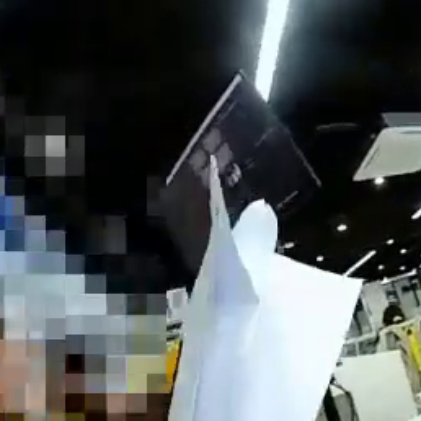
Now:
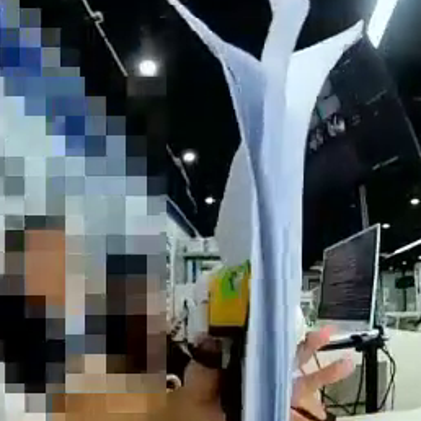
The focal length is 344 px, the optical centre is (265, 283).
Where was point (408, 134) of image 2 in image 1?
[303, 166]
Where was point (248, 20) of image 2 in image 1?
[144, 87]
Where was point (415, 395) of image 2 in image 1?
[392, 414]
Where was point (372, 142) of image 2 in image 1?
[271, 182]
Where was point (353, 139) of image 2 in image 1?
[250, 183]
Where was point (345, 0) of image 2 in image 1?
[232, 48]
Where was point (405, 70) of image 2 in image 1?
[303, 103]
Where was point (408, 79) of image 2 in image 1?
[308, 110]
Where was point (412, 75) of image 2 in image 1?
[311, 106]
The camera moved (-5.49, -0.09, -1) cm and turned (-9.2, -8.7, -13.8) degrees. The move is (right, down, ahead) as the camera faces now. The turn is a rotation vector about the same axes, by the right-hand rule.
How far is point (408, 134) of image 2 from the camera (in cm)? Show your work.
In image 1: (303, 166)
Lens distortion: too large to triangulate
Depth ≈ 65.8 cm
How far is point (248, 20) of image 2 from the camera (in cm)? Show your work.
In image 1: (144, 87)
Lens distortion: too large to triangulate
Depth ≈ 191.3 cm
